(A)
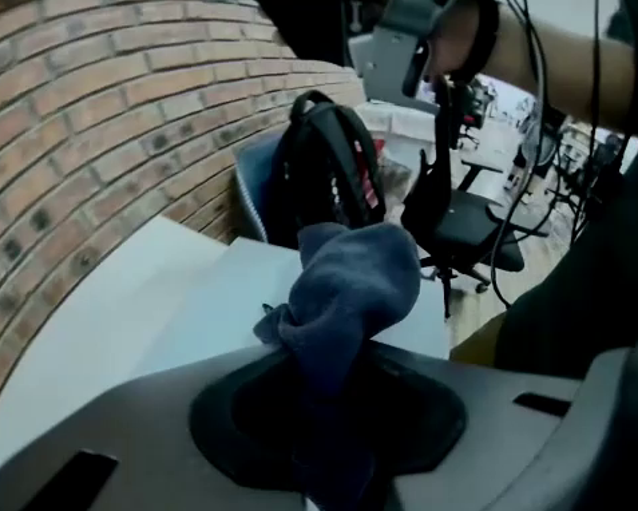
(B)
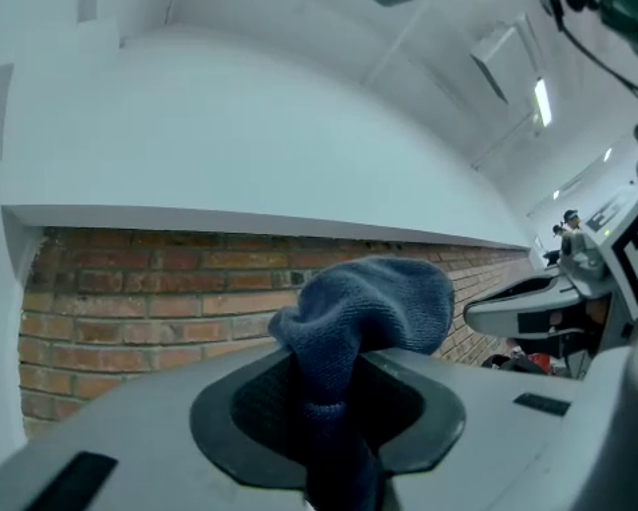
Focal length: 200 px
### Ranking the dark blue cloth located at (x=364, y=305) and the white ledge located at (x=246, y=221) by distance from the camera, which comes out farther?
The white ledge.

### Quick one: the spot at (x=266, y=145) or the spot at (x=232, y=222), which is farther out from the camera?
The spot at (x=266, y=145).

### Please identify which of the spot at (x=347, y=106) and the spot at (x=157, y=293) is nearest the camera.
The spot at (x=157, y=293).

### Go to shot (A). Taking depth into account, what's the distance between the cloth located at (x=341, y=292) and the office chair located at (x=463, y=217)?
95.6 centimetres.

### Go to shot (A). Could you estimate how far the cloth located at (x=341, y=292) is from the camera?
8.9 centimetres.

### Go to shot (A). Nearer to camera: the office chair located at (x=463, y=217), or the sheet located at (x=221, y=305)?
The sheet.

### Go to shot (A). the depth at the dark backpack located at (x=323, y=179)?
49.8 centimetres.

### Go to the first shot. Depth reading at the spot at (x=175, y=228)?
35.4 centimetres.

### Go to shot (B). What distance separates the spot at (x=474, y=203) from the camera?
138.0 centimetres.

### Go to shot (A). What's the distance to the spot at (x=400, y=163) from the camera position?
140.3 centimetres.

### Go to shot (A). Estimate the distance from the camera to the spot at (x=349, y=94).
106.1 centimetres.

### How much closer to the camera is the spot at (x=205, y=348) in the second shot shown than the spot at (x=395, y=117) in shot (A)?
78.1 centimetres.

